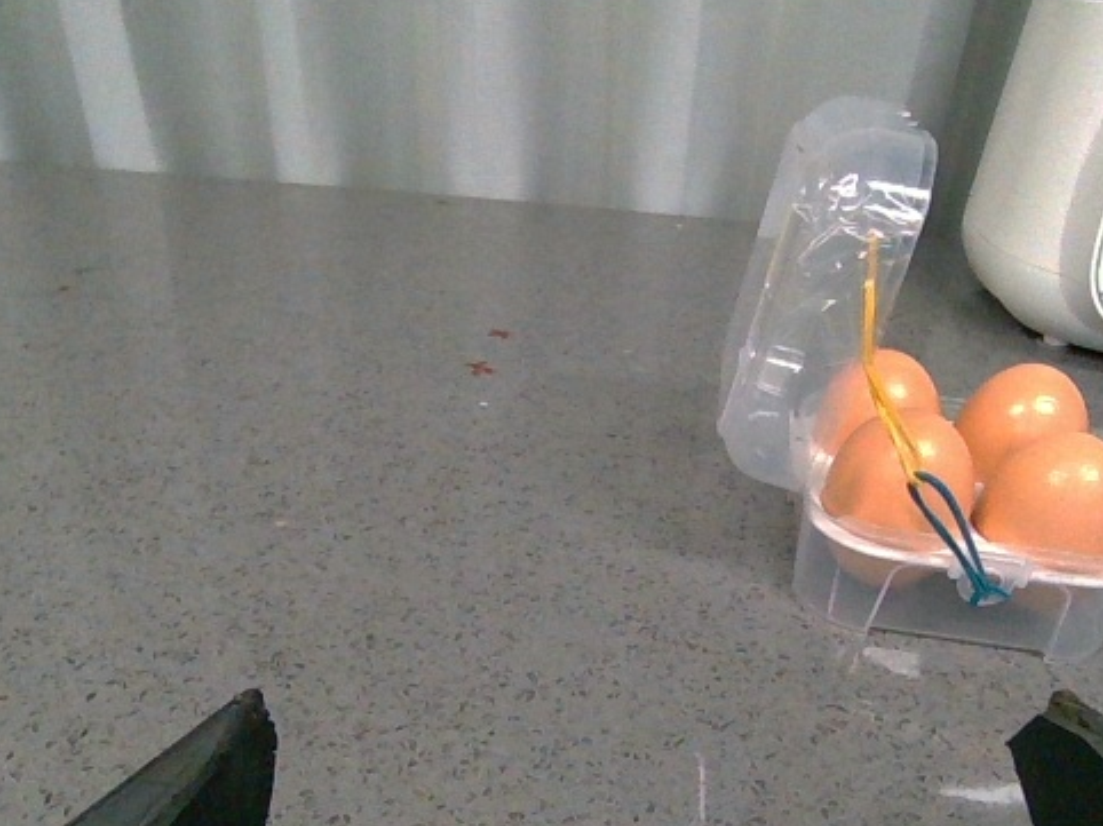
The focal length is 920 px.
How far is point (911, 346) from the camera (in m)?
0.493
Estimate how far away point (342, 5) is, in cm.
67.8
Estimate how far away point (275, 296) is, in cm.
50.8
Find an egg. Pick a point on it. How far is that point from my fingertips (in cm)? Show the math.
Where the fingertips would meet: at (644, 725), depth ≈ 10.2 cm
Egg: at (1060, 497), depth ≈ 25.0 cm
Forward = object depth − fingertip depth = 25.0 − 10.2 = 14.8 cm
Right of the fingertips ≈ 12.8 cm
Down from the fingertips ≈ -3.1 cm
Straight-line distance = √(forward² + right² + down²) = √(14.8² + 12.8² + (-3.1)²) = 19.8 cm
